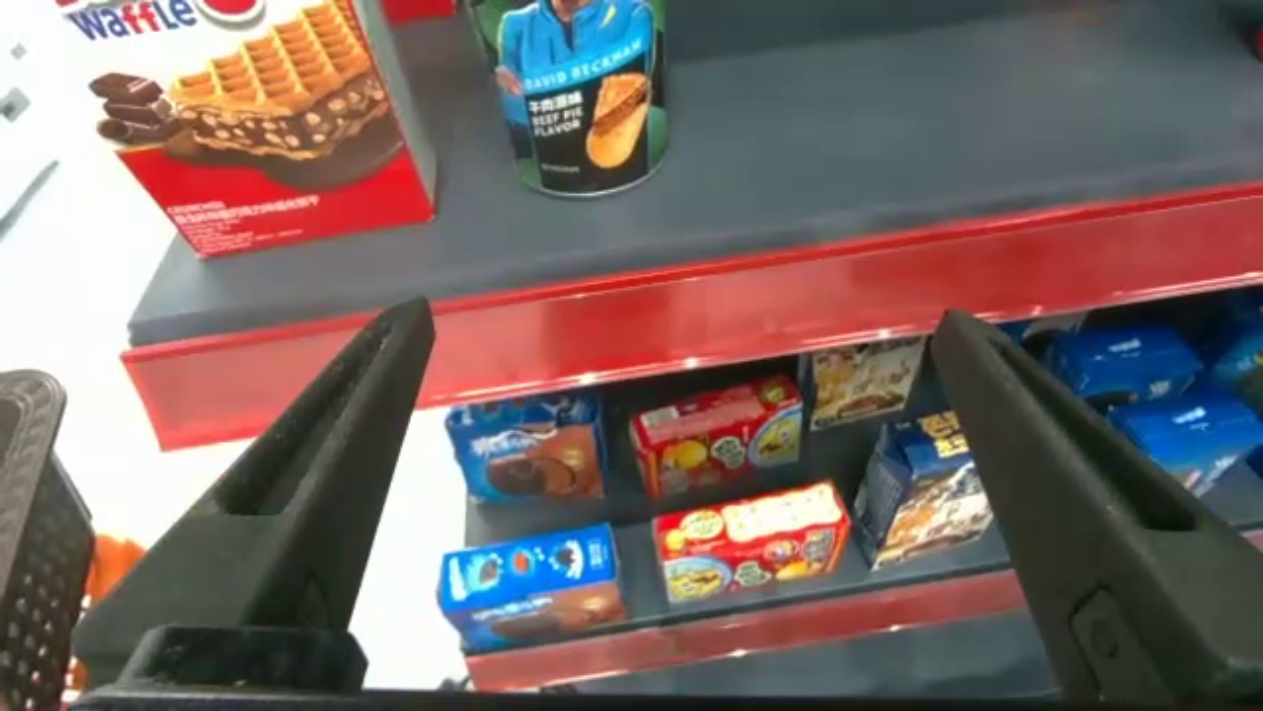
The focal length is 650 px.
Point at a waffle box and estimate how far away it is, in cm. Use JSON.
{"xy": [243, 117], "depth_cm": 20.1}
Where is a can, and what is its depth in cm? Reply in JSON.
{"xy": [577, 50], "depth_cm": 20.5}
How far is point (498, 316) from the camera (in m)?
0.220
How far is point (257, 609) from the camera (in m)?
0.068
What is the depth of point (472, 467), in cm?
58.3
